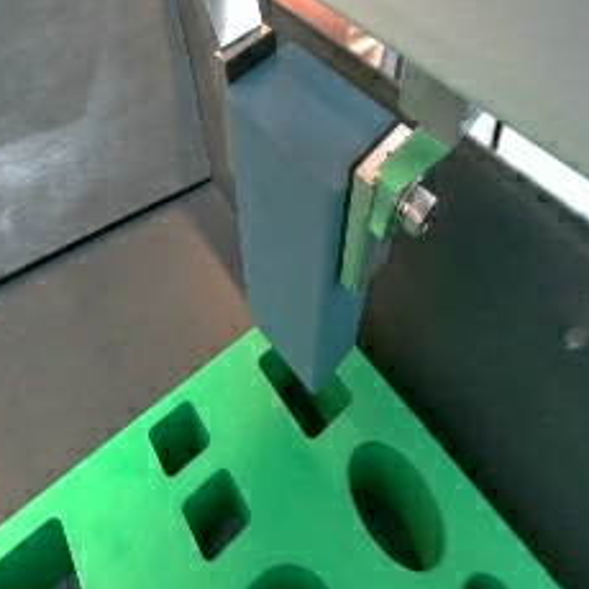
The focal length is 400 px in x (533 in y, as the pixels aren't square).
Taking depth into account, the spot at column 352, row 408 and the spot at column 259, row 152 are 14 centimetres apart.
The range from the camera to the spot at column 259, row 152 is 13 centimetres.
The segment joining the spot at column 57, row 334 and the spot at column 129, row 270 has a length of 7 centimetres.
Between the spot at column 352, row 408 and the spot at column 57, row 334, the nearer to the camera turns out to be the spot at column 352, row 408.
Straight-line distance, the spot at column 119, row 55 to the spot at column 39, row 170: 11 centimetres.
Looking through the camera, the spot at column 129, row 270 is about 35 centimetres away.
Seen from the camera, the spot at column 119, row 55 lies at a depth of 39 centimetres.
